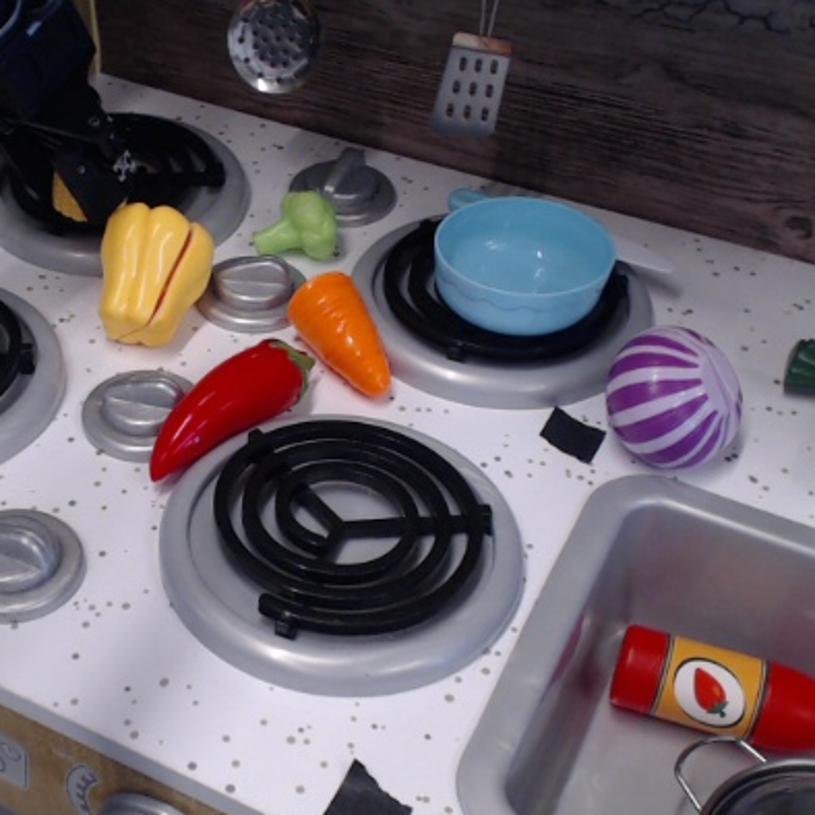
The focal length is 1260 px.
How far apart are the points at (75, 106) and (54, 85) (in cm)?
1.4
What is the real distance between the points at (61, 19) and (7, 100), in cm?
4.0
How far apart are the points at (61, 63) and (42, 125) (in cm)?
2.7
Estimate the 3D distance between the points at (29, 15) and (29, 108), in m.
0.038
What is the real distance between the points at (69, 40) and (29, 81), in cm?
2.5
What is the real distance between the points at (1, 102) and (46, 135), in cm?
2.6
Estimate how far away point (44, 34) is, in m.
0.514
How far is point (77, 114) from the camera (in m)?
0.525
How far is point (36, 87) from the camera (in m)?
0.525
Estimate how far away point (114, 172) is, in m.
0.532
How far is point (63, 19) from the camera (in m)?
0.518
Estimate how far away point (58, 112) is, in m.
0.529
